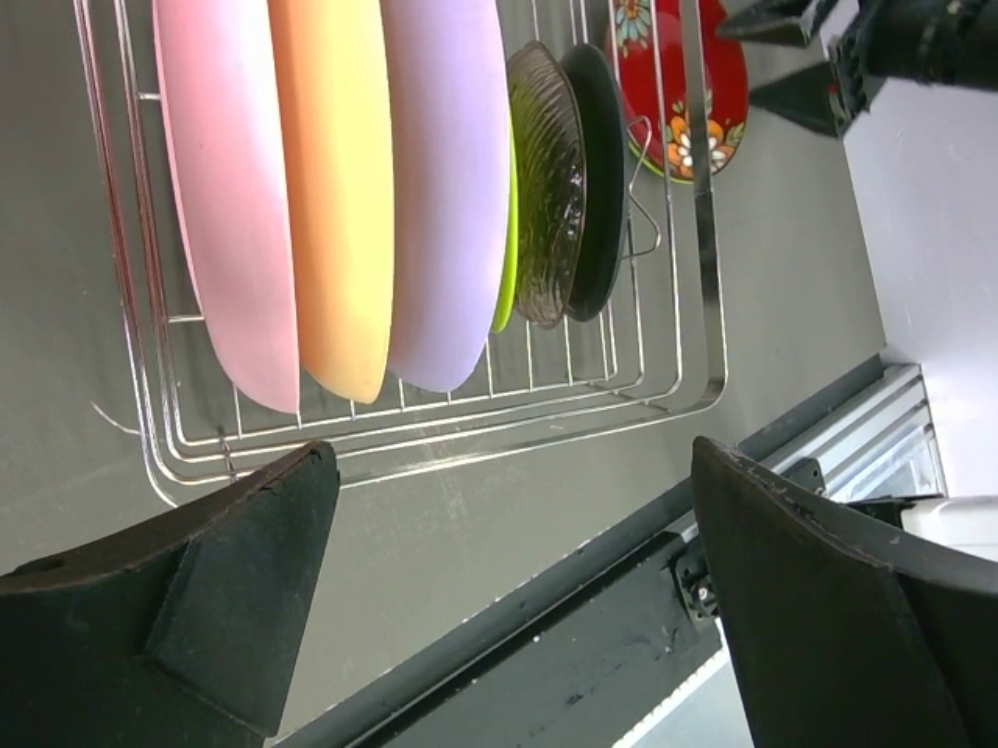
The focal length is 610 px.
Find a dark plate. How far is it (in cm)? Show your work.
Pixel: (587, 69)
Edge pixels: (592, 45), (599, 312)
Size in the image = √((599 - 592)² + (312 - 45)²) = 267 px
Physical size ≈ 13.3 cm
Distance = focal length · physical size / size in the image = 610 · 13.3 / 267 = 30.4 cm
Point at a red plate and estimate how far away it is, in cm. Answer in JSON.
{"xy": [632, 70], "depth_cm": 45.1}
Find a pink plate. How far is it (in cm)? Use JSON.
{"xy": [212, 42], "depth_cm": 14.9}
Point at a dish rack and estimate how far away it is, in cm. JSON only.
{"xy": [569, 382], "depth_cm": 43.8}
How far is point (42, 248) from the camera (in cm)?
29.3
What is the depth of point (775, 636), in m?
0.10
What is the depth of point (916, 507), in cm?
41.2
